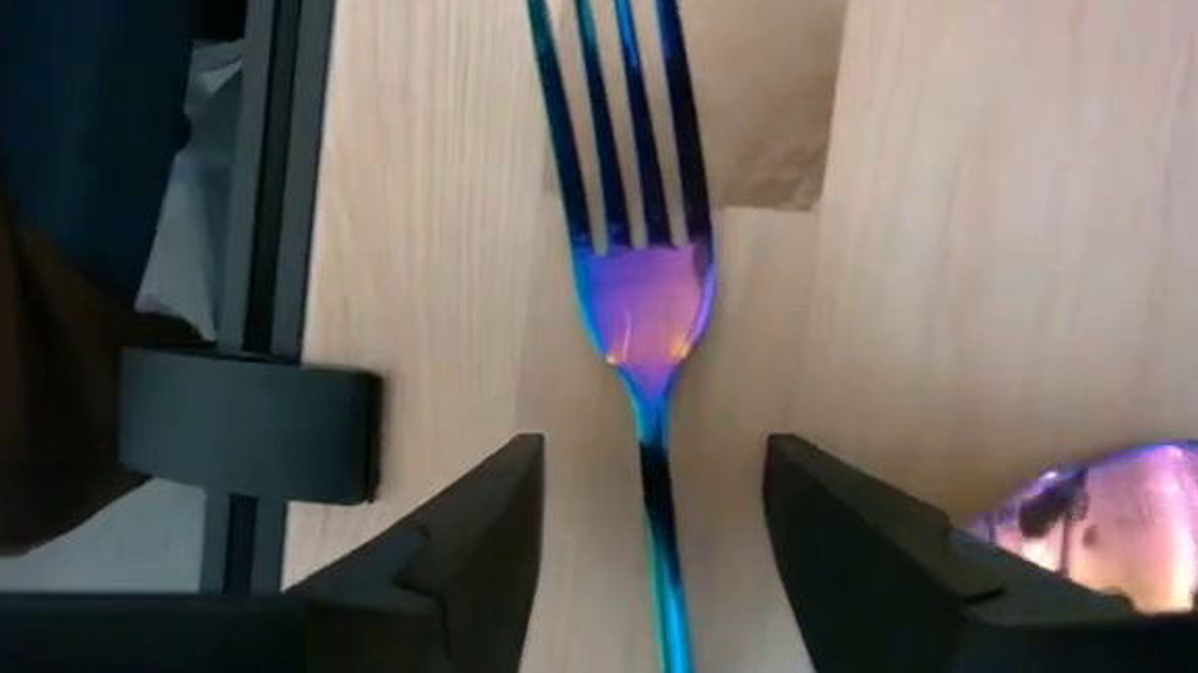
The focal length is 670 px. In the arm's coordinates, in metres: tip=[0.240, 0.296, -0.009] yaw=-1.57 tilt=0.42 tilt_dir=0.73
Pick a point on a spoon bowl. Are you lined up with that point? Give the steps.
Spoon bowl: pixel (1128, 522)
Where the gripper would land: (659, 454)
Offset right in the image ≈ 0.063 m
Offset up in the image ≈ -0.004 m
Image right, in the arm's axes = (cos(yaw), sin(yaw)) = (cos(-1.57), sin(-1.57)) = (0.001, -1.000)
Image up, in the arm's axes = (-sin(yaw), cos(yaw)) = (1.000, 0.001)
Move = offset right · image right + offset up · image up = 0.063 · (0.001, -1.000) + (-0.004) · (1.000, 0.001) = (-0.004, -0.063) m
Goal = tip + move = (0.240, 0.296) + (-0.004, -0.063) = (0.236, 0.233) m
Length of the move = √((-0.004)² + (-0.063)²) = 0.063 m
Lined up (within 0.02 m)? 0.063 ≥ 0.02, so no
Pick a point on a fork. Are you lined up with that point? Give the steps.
Fork: pixel (634, 276)
Where the gripper would land: (659, 454)
Offset right in the image ≈ -0.002 m
Offset up in the image ≈ 0.028 m
Image right, in the arm's axes = (cos(yaw), sin(yaw)) = (cos(-1.57), sin(-1.57)) = (0.001, -1.000)
Image up, in the arm's axes = (-sin(yaw), cos(yaw)) = (1.000, 0.001)
Move = offset right · image right + offset up · image up = -0.002 · (0.001, -1.000) + 0.028 · (1.000, 0.001) = (0.028, 0.002) m
Goal = tip + move = (0.240, 0.296) + (0.028, 0.002) = (0.268, 0.298) m
Length of the move = √(0.028² + 0.002²) = 0.028 m
Lined up (within 0.02 m)? 0.028 ≥ 0.02, so no
